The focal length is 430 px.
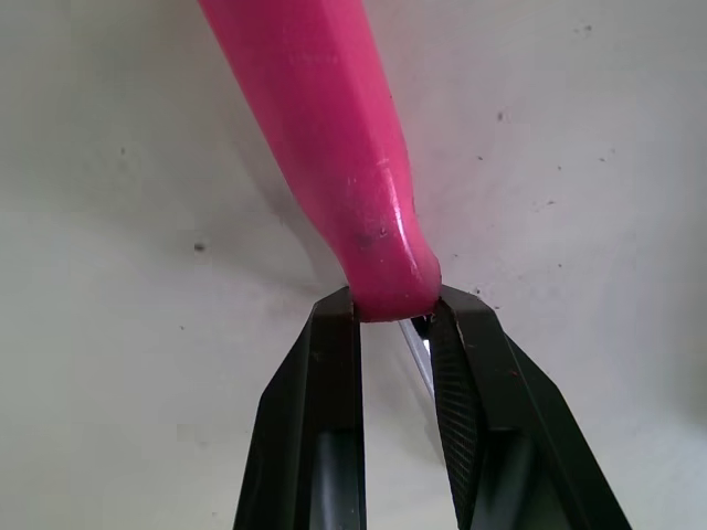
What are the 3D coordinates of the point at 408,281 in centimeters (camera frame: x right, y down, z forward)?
(0.9, 0.3, 8.3)

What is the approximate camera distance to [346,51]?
2.60 inches

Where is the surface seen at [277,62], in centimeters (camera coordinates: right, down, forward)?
(-1.2, -3.1, 6.5)

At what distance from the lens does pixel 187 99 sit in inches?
3.41

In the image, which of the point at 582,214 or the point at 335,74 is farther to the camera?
the point at 582,214

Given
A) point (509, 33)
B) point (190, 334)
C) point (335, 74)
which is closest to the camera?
point (335, 74)

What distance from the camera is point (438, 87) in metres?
0.092

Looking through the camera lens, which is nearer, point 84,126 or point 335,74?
point 335,74

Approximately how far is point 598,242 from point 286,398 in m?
0.096

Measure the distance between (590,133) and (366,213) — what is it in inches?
2.44

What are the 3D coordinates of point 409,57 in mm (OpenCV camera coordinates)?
(10, -43, 88)

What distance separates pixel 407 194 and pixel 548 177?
0.153 ft

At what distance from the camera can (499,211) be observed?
0.109m

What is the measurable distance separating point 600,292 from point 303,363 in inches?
3.88

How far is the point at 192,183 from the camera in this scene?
0.099 meters

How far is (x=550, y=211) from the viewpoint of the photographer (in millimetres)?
111

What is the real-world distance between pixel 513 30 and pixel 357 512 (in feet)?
0.310

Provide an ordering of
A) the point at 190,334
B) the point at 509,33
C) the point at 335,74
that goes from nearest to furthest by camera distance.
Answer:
the point at 335,74, the point at 509,33, the point at 190,334

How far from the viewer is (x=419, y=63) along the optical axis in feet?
0.291

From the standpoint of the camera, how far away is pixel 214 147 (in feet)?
0.307

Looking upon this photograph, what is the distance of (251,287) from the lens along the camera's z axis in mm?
116

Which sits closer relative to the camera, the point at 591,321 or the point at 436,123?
the point at 436,123
